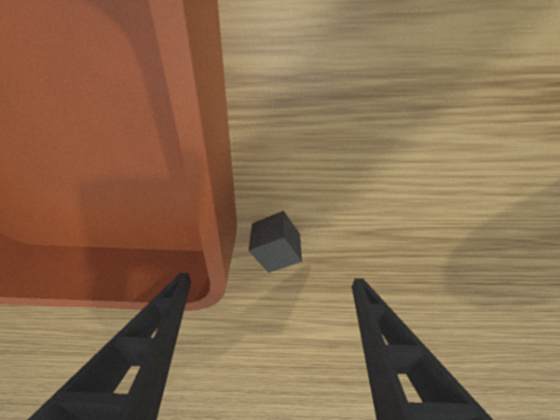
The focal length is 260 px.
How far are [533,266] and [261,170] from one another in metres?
0.16

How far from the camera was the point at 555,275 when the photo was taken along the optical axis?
0.15 metres

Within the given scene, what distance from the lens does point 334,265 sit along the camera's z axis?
14.4 centimetres

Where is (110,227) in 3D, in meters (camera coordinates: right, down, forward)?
(-0.082, 0.008, 0.123)

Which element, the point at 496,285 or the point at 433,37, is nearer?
the point at 433,37

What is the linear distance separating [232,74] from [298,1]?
28mm

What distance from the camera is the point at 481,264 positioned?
5.60 inches

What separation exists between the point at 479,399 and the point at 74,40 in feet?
1.41

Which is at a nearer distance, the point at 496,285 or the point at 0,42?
the point at 0,42

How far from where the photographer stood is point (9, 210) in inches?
4.56

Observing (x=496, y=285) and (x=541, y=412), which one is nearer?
(x=496, y=285)

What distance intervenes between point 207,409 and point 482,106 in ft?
1.34

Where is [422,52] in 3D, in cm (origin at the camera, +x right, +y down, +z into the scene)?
(4.3, -4.8, 7.9)

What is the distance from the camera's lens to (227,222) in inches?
3.91

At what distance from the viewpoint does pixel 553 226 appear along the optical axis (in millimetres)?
125

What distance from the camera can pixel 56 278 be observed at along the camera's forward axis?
0.381ft

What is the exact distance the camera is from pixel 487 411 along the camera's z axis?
31.3cm

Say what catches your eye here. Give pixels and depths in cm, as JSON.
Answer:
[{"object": "cube", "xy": [275, 242], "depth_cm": 10.7}, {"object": "tray", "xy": [101, 144], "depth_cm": 9.5}]
